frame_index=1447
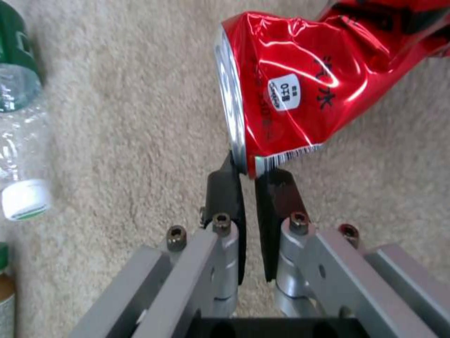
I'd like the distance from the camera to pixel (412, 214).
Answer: Depth: 11.9 cm.
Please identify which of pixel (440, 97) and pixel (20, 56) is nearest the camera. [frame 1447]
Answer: Pixel (440, 97) is the nearer one.
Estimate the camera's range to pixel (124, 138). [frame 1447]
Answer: About 19.7 cm.
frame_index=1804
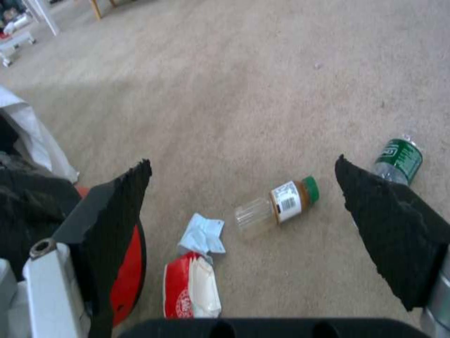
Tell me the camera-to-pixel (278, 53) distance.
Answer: The camera is 82.4 cm from pixel (278, 53).
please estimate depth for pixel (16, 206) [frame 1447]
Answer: Close to 19.4 cm.
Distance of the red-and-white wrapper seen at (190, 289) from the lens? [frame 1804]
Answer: 39.7 cm from the camera.
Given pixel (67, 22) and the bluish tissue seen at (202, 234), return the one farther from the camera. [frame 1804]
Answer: Pixel (67, 22), I'd say.
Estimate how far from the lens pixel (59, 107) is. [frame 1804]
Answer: Close to 123.1 cm.
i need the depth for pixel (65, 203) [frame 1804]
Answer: 27.0 cm from the camera.
